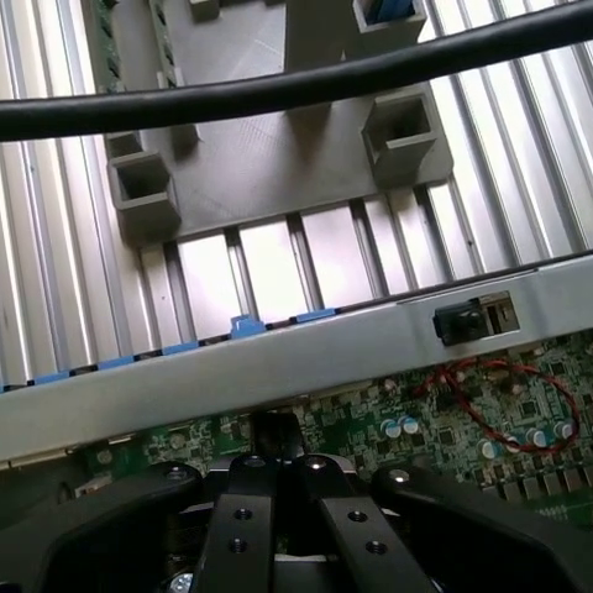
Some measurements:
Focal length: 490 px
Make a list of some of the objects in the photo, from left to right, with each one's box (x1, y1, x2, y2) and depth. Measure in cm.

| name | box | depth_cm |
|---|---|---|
| silver metal bar | [10, 1, 96, 368] | 31.7 |
| silver metal bar | [37, 1, 119, 368] | 30.0 |
| green circuit board | [96, 0, 122, 93] | 31.1 |
| silver metal bar | [141, 246, 182, 350] | 30.3 |
| silver metal bar | [178, 233, 241, 340] | 30.0 |
| silver metal bar | [240, 220, 308, 322] | 29.8 |
| silver metal bar | [301, 205, 373, 308] | 29.5 |
| silver metal bar | [364, 199, 411, 295] | 29.8 |
| silver metal bar | [388, 191, 446, 288] | 29.3 |
| red wire | [414, 358, 579, 453] | 25.8 |
| silver metal bar | [421, 0, 511, 273] | 29.8 |
| silver metal bar | [427, 182, 481, 279] | 29.4 |
| silver metal bar | [466, 0, 573, 257] | 29.3 |

